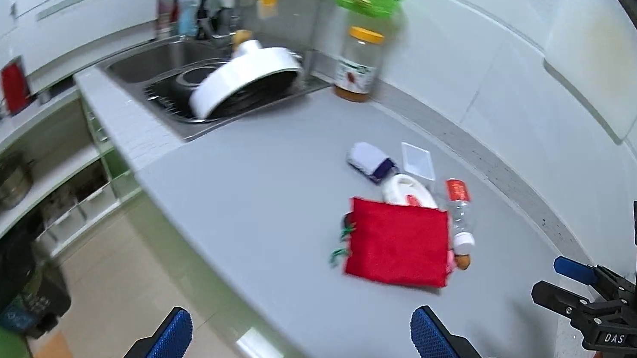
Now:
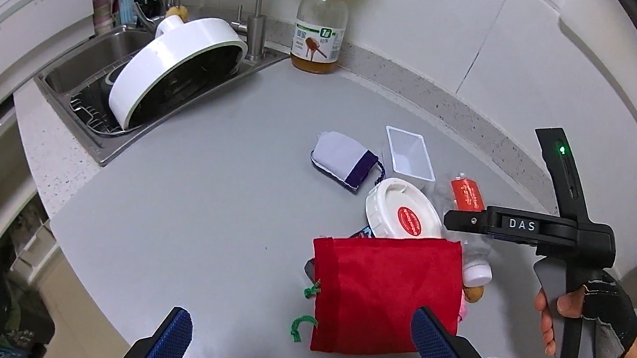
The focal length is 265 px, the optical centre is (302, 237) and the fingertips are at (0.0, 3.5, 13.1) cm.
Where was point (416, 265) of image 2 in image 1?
[419, 226]
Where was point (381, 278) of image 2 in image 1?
[394, 231]
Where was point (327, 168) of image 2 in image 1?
[358, 165]
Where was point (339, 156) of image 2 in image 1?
[368, 158]
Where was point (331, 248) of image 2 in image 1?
[363, 205]
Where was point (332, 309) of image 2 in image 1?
[361, 244]
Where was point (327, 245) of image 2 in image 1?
[361, 203]
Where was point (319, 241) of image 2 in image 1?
[354, 198]
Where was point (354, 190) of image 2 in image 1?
[376, 181]
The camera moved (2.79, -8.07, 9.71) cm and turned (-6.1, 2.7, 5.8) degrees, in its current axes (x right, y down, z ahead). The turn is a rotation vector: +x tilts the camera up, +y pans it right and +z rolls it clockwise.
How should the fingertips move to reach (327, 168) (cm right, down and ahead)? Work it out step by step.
Same point in image 1: (358, 165)
Lens distortion: too large to triangulate
Estimated depth ≈ 27.5 cm
Right of the camera ≈ 2.6 cm
Down from the camera ≈ -7.4 cm
From the fingertips = (right, down, depth) - fingertips = (2.6, -7.4, 27.5) - (0.0, 3.5, 13.1) = (2.6, -10.9, 14.4) cm
Is that point where the fingertips would close? no
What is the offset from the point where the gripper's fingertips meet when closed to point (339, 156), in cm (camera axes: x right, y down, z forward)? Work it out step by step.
Same point in image 1: (368, 158)
Lens distortion: too large to triangulate
Estimated depth ≈ 27.5 cm
Right of the camera ≈ 4.0 cm
Down from the camera ≈ -8.8 cm
From the fingertips = (right, down, depth) - fingertips = (4.0, -8.8, 27.5) - (0.0, 3.5, 13.1) = (4.0, -12.3, 14.4) cm
Is that point where the fingertips would close? no
